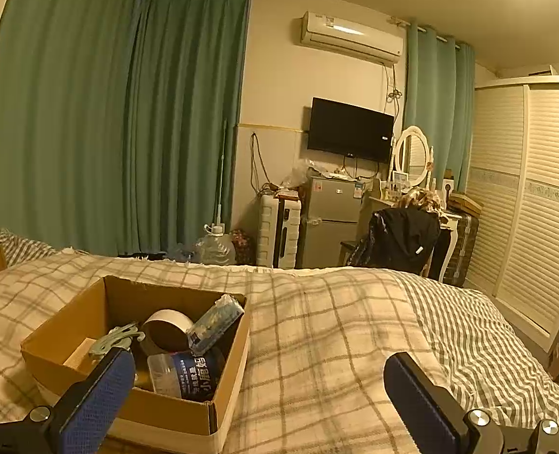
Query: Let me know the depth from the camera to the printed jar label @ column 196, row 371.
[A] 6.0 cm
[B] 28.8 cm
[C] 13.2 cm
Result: [B] 28.8 cm
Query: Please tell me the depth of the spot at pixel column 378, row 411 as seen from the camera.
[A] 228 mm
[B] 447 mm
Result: [A] 228 mm
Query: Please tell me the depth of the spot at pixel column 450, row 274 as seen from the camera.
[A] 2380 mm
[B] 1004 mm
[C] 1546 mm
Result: [A] 2380 mm
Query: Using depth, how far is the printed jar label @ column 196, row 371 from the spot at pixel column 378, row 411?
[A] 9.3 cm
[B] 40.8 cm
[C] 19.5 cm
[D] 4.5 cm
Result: [C] 19.5 cm
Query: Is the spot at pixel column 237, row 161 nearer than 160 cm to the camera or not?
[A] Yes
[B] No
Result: [B] No
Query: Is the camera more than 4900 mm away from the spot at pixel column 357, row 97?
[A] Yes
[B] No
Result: [B] No
